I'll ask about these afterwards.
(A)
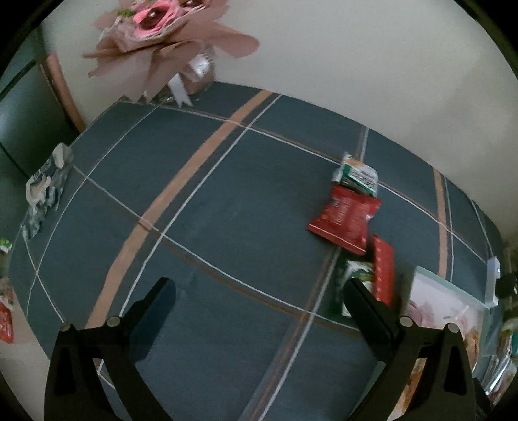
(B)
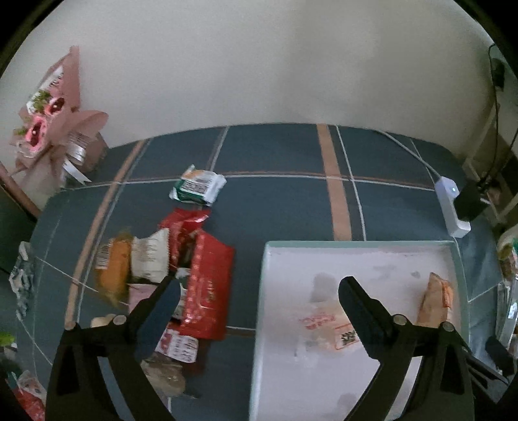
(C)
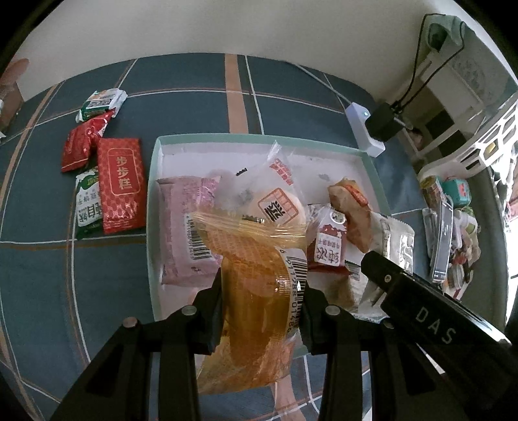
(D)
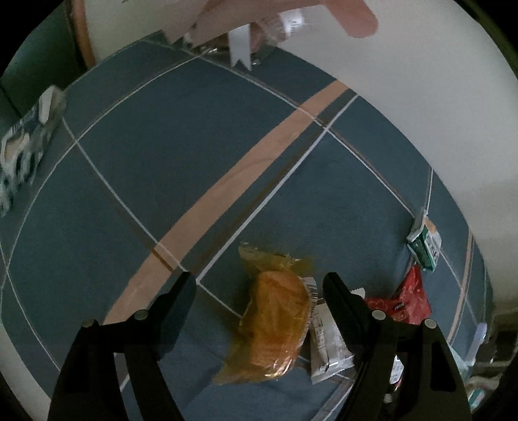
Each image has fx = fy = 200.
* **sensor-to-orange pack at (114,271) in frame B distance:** 19.8 cm
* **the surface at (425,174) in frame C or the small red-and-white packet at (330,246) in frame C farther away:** the surface at (425,174) in frame C
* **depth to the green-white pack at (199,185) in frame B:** 26.9 cm
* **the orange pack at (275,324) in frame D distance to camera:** 10.6 cm
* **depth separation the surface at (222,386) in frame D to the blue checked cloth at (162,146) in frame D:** 4.6 cm
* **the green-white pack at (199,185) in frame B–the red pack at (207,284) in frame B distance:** 14.4 cm
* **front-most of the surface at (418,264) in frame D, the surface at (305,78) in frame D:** the surface at (418,264) in frame D
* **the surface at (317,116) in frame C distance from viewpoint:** 29.1 cm
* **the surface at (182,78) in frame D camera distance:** 19.8 cm
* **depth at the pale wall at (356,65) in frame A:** 24.3 cm
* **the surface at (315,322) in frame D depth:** 13.9 cm
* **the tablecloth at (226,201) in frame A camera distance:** 24.3 cm
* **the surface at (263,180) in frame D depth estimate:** 17.7 cm
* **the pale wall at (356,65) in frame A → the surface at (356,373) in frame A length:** 46.9 cm
